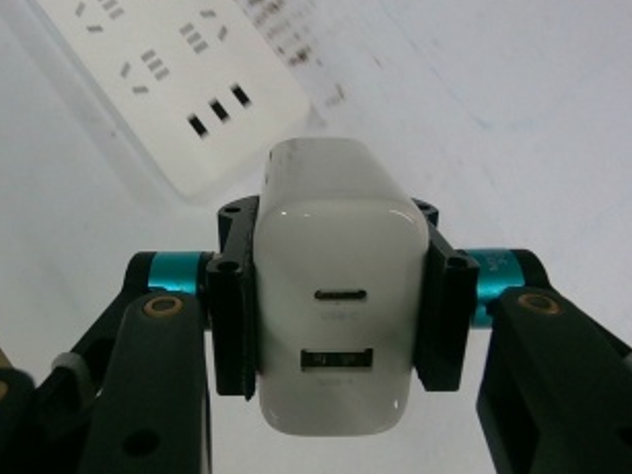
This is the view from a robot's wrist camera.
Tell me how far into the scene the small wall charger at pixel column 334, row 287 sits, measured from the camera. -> 86 mm.
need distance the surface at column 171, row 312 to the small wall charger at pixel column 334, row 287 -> 31 mm.
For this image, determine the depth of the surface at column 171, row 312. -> 72 mm.
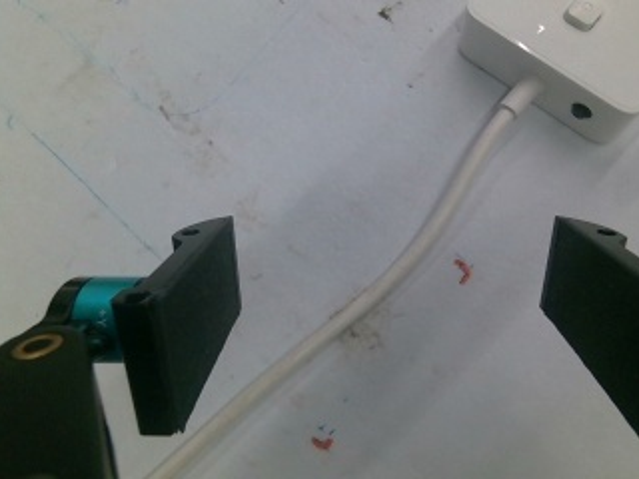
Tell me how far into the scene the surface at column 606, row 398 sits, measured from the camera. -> 164 mm.
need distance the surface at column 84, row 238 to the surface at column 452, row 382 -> 192 mm.
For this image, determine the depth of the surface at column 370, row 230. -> 198 mm.
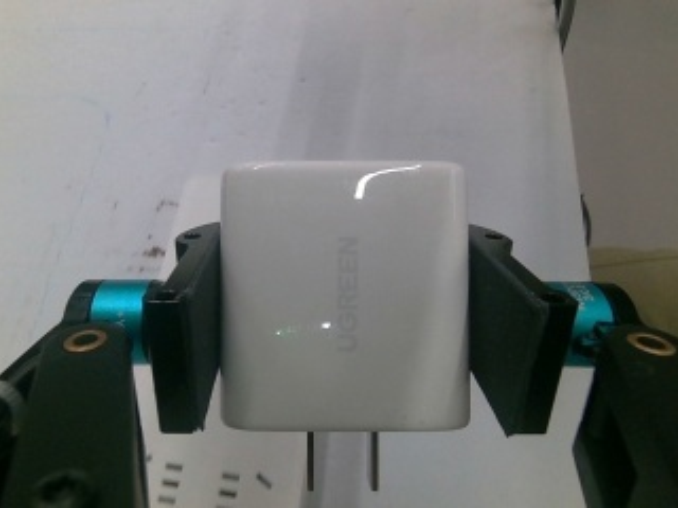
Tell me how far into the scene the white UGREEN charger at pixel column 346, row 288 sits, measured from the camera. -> 83 mm.
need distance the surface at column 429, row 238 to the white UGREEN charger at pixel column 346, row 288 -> 18 mm.
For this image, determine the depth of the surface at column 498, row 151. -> 287 mm.
